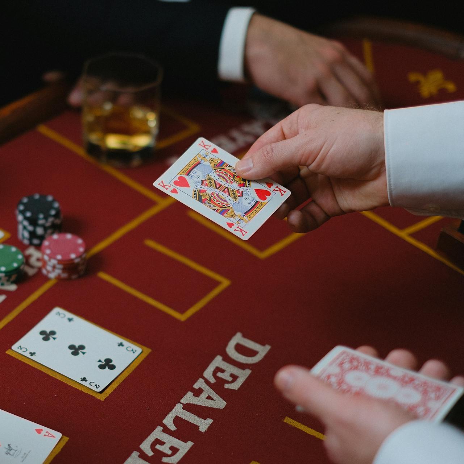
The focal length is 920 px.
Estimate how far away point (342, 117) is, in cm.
74.1
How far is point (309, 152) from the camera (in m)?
0.737
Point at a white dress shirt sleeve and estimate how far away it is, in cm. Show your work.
Pixel: (234, 44)
Edge pixels: (228, 80), (239, 6)
Apparent size = sqrt((239 - 228)^2 + (80 - 6)^2) = 75 px
True size ≈ 8.0 cm
Distance = focal length * true size / apparent size = 920 * 8.0 / 75 = 98.1 cm
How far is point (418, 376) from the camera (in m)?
0.615
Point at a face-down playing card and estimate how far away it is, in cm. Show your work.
Pixel: (387, 383)
Edge pixels: (319, 361), (454, 404)
Apparent size = sqrt((454 - 319)^2 + (404 - 361)^2) = 142 px
True size ≈ 9.5 cm
Distance = focal length * true size / apparent size = 920 * 9.5 / 142 = 61.5 cm
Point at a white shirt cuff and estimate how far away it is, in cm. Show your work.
Pixel: (433, 158)
Edge pixels: (423, 107), (442, 214)
Apparent size = sqrt((442 - 423)^2 + (214 - 107)^2) = 109 px
True size ≈ 8.6 cm
Distance = focal length * true size / apparent size = 920 * 8.6 / 109 = 72.6 cm
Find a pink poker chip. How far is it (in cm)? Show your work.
Pixel: (63, 247)
Edge pixels: (40, 247), (85, 247)
Apparent size = 85 - 40 = 45 px
True size ≈ 3.7 cm
Distance = focal length * true size / apparent size = 920 * 3.7 / 45 = 75.6 cm
